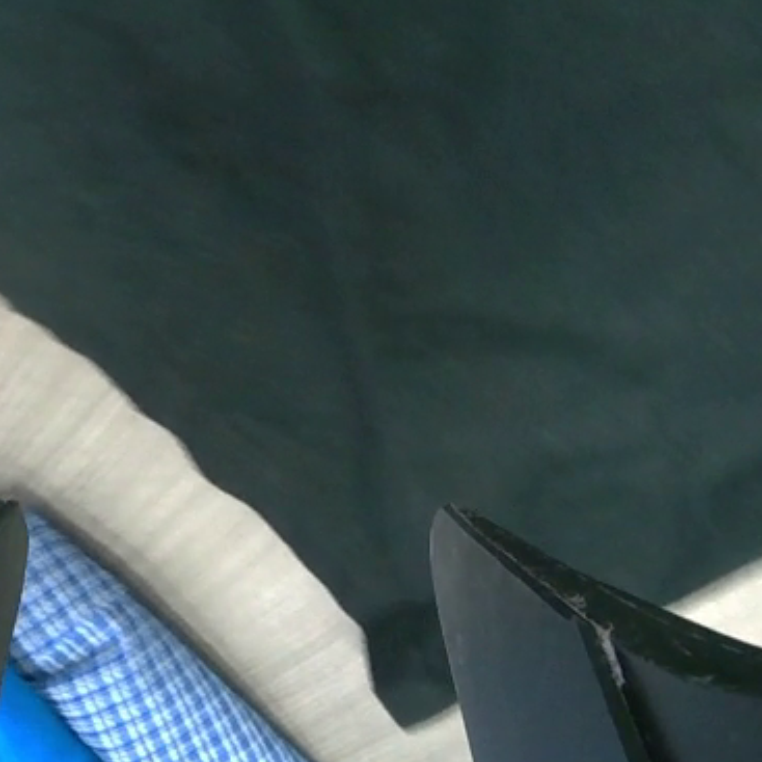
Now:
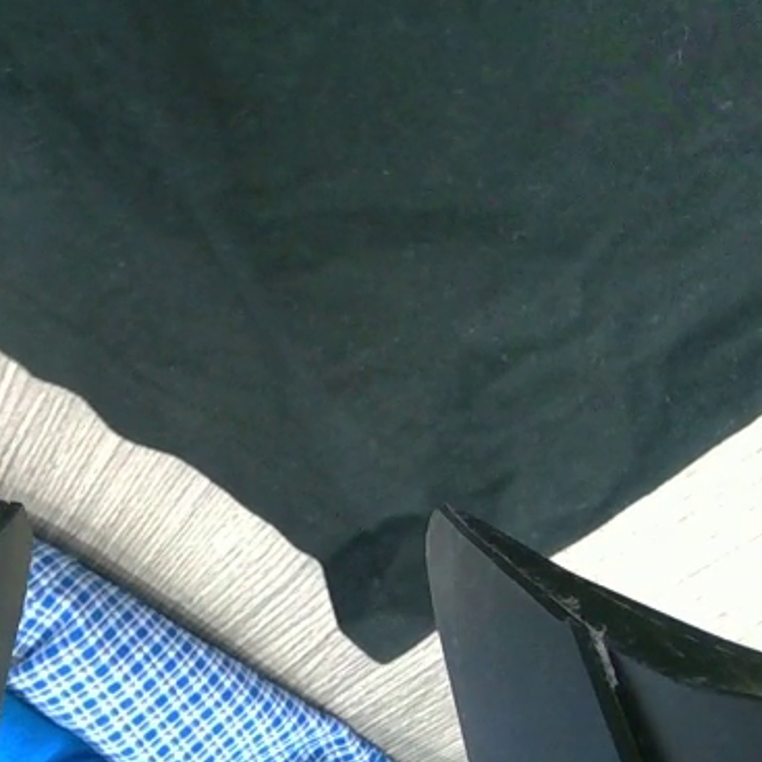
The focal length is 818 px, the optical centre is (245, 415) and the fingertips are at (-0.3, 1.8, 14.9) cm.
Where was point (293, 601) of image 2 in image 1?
[321, 658]
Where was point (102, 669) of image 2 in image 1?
[136, 695]
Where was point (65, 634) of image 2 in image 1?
[108, 654]
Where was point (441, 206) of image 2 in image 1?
[545, 325]
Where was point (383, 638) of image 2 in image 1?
[409, 704]
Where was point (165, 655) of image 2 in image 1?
[192, 689]
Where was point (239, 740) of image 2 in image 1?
out of view
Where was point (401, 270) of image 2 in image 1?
[499, 374]
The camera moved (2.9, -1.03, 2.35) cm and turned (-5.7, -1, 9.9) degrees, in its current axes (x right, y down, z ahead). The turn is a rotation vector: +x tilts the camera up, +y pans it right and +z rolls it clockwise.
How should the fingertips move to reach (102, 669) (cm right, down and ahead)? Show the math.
In image 1: (136, 695)
Lens distortion: small
With the camera's turn undone = (136, 695) rotated by (5.7, 1, -9.9) degrees = (195, 620)
Disparity in x = 195 − 102 = 93 px
Pixels from centre = 195 − 245 = -50 px
Depth = (focal length × move right − pixels from centre × move ahead) ÷ disparity = (818 × 2.9 − (-50) × 2.35) ÷ 93 = (2372.2 − (-117.5)) ÷ 93 = 2489.7 ÷ 93 = 26.8 cm
Right of the camera = (x − centre x) × depth ÷ focal length = (102 − 245) × 26.8 ÷ 818 = -4.7 cm
Down from the camera = (y − centre y) × depth ÷ focal length = (669 − 415) × 26.8 ÷ 818 = 8.3 cm
Offset = (right, down, depth) − fingertips = (-4.7, 8.3, 26.8) − (-0.3, 1.8, 14.9) = (-4.4, 6.5, 11.9) cm
If I closed now, would that point be between the fingertips? no
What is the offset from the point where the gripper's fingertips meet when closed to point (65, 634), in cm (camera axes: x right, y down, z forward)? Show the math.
In image 1: (108, 654)
Lens distortion: small
With the camera's turn undone = (108, 654) rotated by (5.7, 1, -9.9) degrees = (161, 586)
Disparity in x = 161 − 65 = 96 px
Pixels from centre = 161 − 245 = -84 px
Depth = (focal length × move right − pixels from centre × move ahead) ÷ disparity = (818 × 2.9 − (-84) × 2.35) ÷ 96 = (2372.2 − (-197.4)) ÷ 96 = 2569.6 ÷ 96 = 26.8 cm
Right of the camera = (x − centre x) × depth ÷ focal length = (65 − 245) × 26.8 ÷ 818 = -5.9 cm
Down from the camera = (y − centre y) × depth ÷ focal length = (634 − 415) × 26.8 ÷ 818 = 7.2 cm
Offset = (right, down, depth) − fingertips = (-5.9, 7.2, 26.8) − (-0.3, 1.8, 14.9) = (-5.6, 5.4, 11.9) cm
If I closed now, would that point be between the fingertips? no
